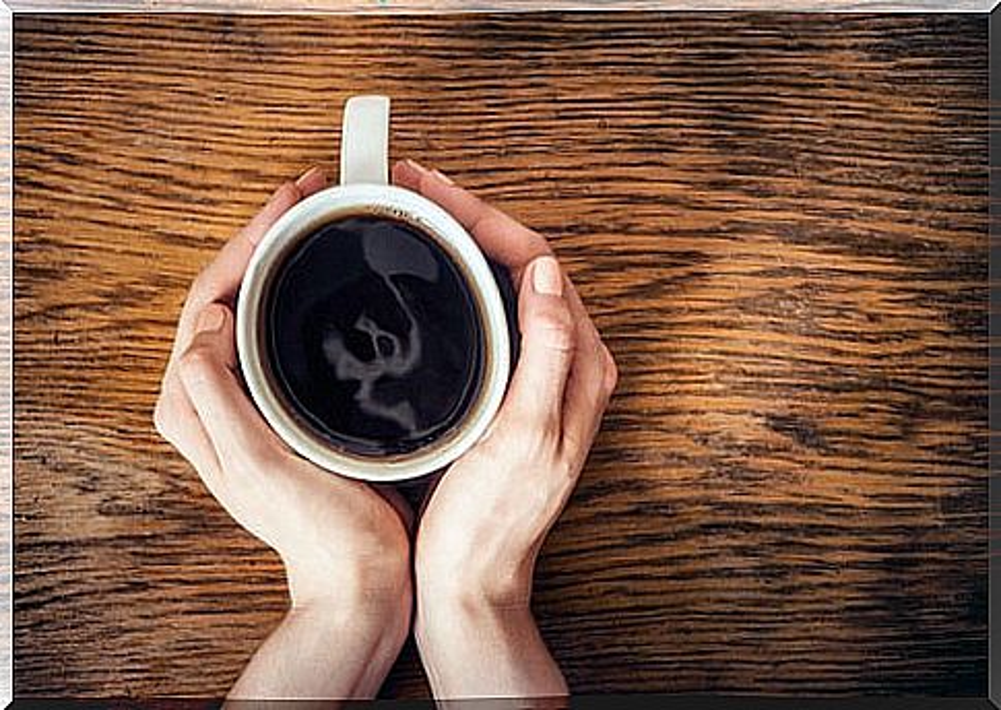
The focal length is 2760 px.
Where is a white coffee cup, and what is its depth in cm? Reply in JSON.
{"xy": [422, 217], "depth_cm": 89.9}
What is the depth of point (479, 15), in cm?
91.5
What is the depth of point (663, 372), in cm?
91.4
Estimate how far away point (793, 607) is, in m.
0.918
